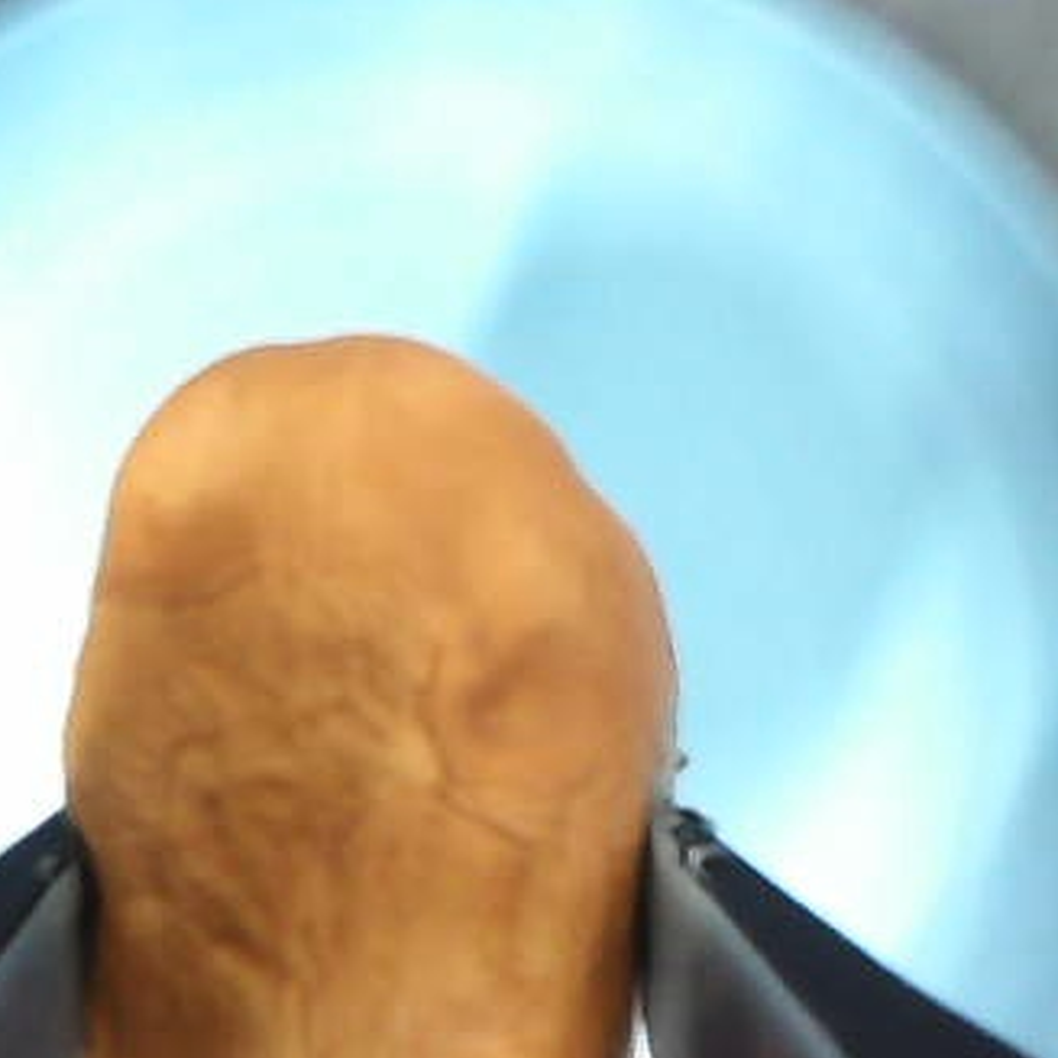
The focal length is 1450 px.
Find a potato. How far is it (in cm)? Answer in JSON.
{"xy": [367, 745], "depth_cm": 10.9}
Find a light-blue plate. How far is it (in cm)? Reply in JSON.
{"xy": [532, 131], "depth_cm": 19.7}
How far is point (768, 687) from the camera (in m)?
0.202
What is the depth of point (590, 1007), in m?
0.112
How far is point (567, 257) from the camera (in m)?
0.202
